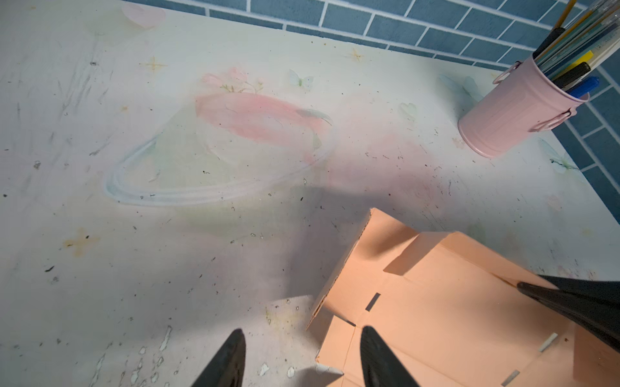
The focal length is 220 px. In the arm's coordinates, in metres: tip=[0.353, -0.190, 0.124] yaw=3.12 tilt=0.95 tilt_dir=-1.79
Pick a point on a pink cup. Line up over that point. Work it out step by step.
Pink cup: pixel (526, 106)
Spot straight below the gripper: (264, 331)
Error right in the image ≈ 0.341 m
Error up in the image ≈ 0.266 m
Image right, in the arm's axes = (cos(yaw), sin(yaw)) = (cos(3.12), sin(3.12)) = (-1.000, 0.022)
Image up, in the arm's axes = (-sin(yaw), cos(yaw)) = (-0.022, -1.000)
Move = error right · image right + error up · image up = 0.341 · (-1.000, 0.022) + 0.266 · (-0.022, -1.000) = (-0.347, -0.258) m
Goal = tip + move = (0.353, -0.190) + (-0.347, -0.258) = (0.006, -0.448) m
Distance to move = √((-0.347)² + (-0.258)²) = 0.432 m
Lined up already (within 0.02 m)? 0.432 ≥ 0.02, so no
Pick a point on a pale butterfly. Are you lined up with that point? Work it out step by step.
Pale butterfly: pixel (295, 81)
Spot straight below the gripper: (264, 331)
Error right in the image ≈ 0.024 m
Error up in the image ≈ 0.324 m
Image right, in the arm's axes = (cos(yaw), sin(yaw)) = (cos(3.12), sin(3.12)) = (-1.000, 0.022)
Image up, in the arm's axes = (-sin(yaw), cos(yaw)) = (-0.022, -1.000)
Move = error right · image right + error up · image up = 0.024 · (-1.000, 0.022) + 0.324 · (-0.022, -1.000) = (-0.031, -0.323) m
Goal = tip + move = (0.353, -0.190) + (-0.031, -0.323) = (0.322, -0.513) m
Distance to move = √((-0.031)² + (-0.323)²) = 0.324 m
Lined up (within 0.02 m)? 0.324 ≥ 0.02, so no
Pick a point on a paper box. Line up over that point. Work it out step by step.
Paper box: pixel (427, 286)
Spot straight below the gripper: (264, 331)
Error right in the image ≈ 0.125 m
Error up in the image ≈ 0.031 m
Image right, in the arm's axes = (cos(yaw), sin(yaw)) = (cos(3.12), sin(3.12)) = (-1.000, 0.022)
Image up, in the arm's axes = (-sin(yaw), cos(yaw)) = (-0.022, -1.000)
Move = error right · image right + error up · image up = 0.125 · (-1.000, 0.022) + 0.031 · (-0.022, -1.000) = (-0.126, -0.028) m
Goal = tip + move = (0.353, -0.190) + (-0.126, -0.028) = (0.227, -0.218) m
Distance to move = √((-0.126)² + (-0.028)²) = 0.129 m
Lined up already (within 0.02 m)? 0.129 ≥ 0.02, so no
